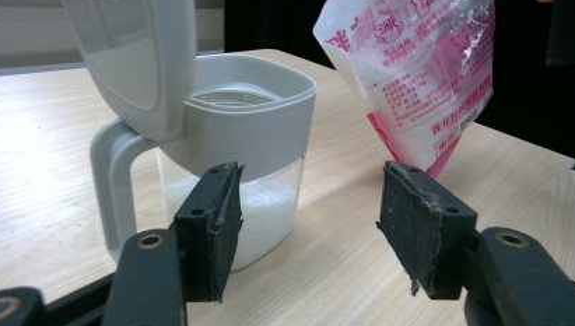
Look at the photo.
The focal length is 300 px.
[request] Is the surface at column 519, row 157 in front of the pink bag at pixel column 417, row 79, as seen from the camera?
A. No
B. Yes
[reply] A.
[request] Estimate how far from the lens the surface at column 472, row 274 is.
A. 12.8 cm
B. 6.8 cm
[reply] B.
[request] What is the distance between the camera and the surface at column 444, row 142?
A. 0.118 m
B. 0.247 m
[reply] B.
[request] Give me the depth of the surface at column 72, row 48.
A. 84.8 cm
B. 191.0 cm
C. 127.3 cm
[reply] C.
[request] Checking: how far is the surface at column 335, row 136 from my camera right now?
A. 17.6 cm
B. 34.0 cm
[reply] B.
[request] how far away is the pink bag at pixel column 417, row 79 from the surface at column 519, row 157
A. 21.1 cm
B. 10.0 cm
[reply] A.
